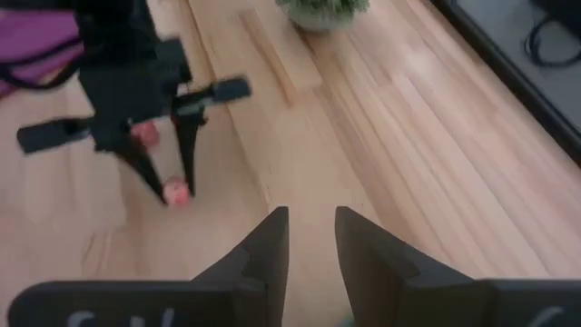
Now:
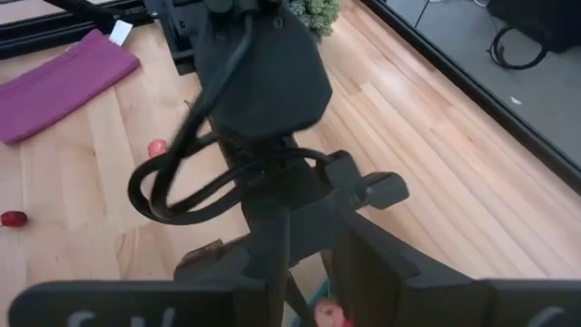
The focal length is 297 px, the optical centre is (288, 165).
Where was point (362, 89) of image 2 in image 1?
[393, 80]
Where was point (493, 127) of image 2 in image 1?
[546, 142]
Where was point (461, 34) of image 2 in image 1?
[495, 21]
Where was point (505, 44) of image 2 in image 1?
[542, 38]
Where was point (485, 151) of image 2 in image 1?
[534, 171]
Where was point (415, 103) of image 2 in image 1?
[455, 103]
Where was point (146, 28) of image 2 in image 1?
out of view
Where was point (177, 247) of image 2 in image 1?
[156, 257]
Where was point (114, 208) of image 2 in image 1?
[86, 200]
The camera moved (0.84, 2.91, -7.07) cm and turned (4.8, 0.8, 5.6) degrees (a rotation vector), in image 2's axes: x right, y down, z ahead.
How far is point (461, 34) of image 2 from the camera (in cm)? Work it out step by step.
Match in image 1: (495, 21)
Lens distortion: small
Corrected for the turn = (495, 21) rotated by (-4.8, -0.8, -5.6) degrees = (468, 34)
Shift in x = 468 − 461 = 7 px, too small to triangulate
Estimated depth ≈ 201.4 cm
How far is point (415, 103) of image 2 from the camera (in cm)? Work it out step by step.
Match in image 1: (455, 103)
Lens distortion: small
Corrected for the turn = (455, 103) rotated by (-4.8, -0.8, -5.6) degrees = (442, 114)
Shift in x = 442 − 415 = 27 px
Pixels from centre = 442 − 288 = 154 px
Depth = (focal length × move right − pixels from centre × move ahead) ÷ shift = (297 × 0.84 − 154 × (-7.07)) ÷ 27 = (249.48 − (-1088.78)) ÷ 27 = 1338.26 ÷ 27 = 49.6 cm
